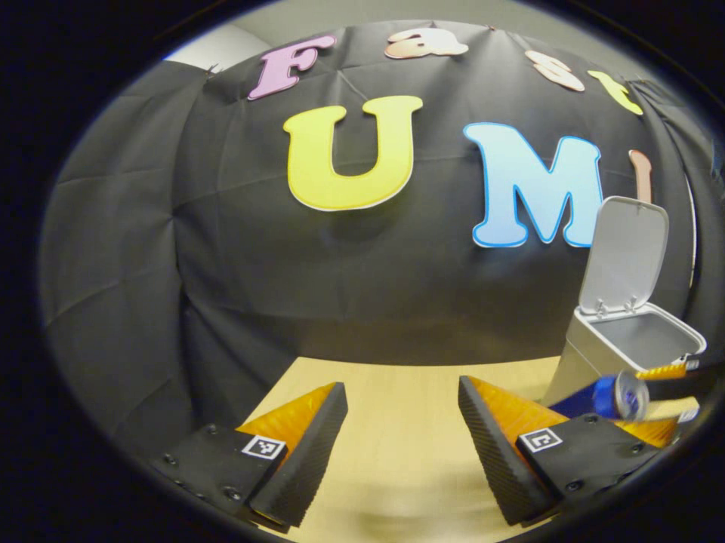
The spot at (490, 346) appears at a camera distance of 20 in.
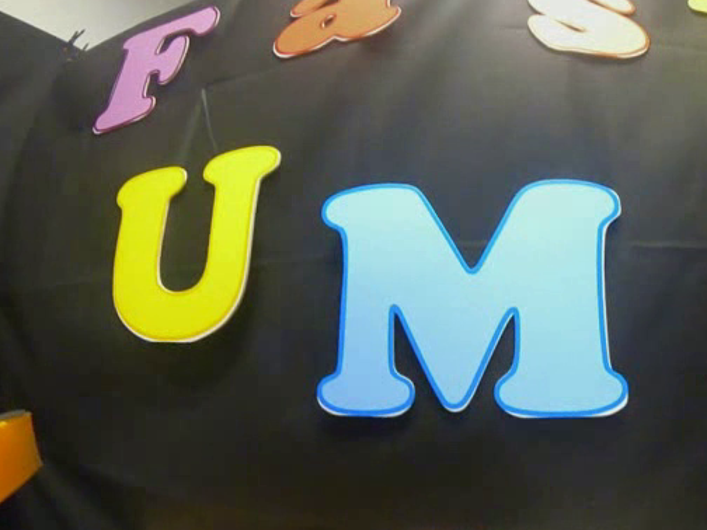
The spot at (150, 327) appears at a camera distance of 25 in.
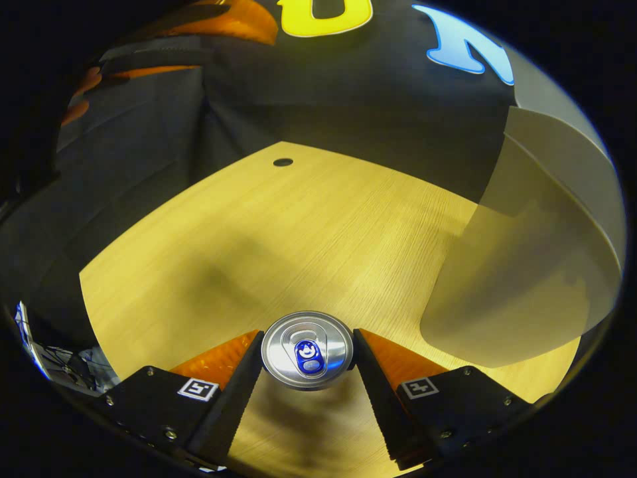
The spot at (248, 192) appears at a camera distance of 19 in.
